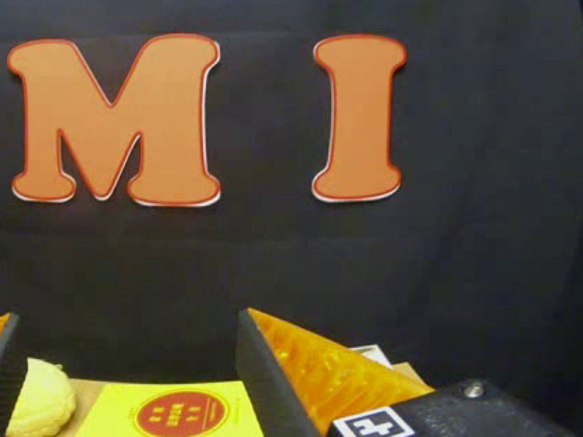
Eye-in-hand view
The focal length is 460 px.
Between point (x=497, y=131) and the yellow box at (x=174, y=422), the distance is 743 mm.
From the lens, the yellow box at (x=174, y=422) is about 587 mm away.
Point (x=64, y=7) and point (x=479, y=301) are 1006 mm apart.
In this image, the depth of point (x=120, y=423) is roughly 575 mm.
